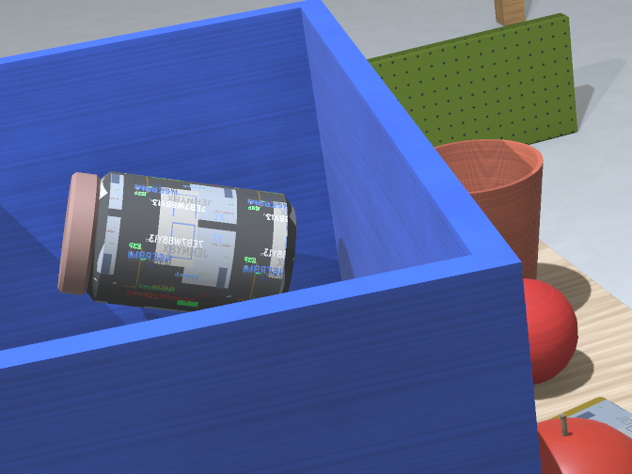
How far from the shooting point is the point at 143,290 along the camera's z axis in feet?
2.557

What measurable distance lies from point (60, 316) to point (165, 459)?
1.269 ft

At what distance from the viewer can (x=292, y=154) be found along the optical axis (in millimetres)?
850

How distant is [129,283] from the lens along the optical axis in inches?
30.54

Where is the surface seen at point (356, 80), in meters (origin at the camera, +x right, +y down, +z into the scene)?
(0.019, -0.072, 0.685)

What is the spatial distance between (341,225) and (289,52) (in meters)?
0.101

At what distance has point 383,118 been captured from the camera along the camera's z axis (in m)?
0.633

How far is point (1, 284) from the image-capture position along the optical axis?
849 millimetres

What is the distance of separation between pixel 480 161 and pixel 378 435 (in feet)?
1.496

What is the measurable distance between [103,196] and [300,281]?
155mm

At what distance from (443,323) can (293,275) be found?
0.394m

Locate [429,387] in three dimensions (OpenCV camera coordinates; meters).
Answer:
(0.038, 0.050, 0.497)

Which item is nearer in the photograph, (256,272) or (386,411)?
(386,411)

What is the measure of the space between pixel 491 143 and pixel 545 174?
2.030 meters

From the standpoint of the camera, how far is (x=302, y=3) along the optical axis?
2.711ft

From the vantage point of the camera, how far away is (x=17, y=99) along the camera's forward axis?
0.810m

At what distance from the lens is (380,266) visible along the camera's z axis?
71.4 cm

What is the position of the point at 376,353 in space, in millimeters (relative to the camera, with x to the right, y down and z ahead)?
(20, 38, 489)

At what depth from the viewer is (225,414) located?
488 millimetres
